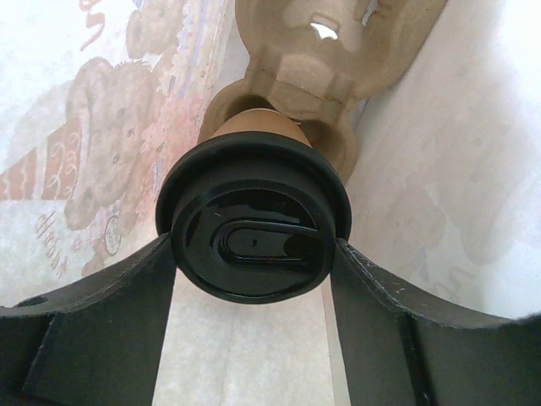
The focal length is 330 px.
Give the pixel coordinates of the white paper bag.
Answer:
[423, 212]

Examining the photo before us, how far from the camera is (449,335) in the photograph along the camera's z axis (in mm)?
53

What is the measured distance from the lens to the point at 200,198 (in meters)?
0.123

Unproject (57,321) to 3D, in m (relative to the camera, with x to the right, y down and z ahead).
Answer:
(-0.041, 0.022, 0.063)

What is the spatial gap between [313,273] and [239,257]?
3.3cm

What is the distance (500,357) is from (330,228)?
8.7cm

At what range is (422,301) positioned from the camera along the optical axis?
0.262 feet

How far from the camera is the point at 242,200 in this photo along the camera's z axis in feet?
0.422

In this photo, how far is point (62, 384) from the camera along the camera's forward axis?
0.068 meters

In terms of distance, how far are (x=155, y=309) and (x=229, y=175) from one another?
0.054m

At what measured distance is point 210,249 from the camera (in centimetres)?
13.9

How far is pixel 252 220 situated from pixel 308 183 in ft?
0.086

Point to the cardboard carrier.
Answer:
[338,51]

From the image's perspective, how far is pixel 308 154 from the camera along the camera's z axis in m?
0.131

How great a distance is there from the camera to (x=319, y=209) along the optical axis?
5.00 inches

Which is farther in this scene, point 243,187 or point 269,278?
point 269,278

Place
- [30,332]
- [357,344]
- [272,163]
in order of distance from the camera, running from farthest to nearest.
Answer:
1. [272,163]
2. [357,344]
3. [30,332]

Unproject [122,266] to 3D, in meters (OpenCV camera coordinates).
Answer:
(-0.046, 0.019, 0.103)

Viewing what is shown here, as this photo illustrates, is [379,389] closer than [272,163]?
Yes
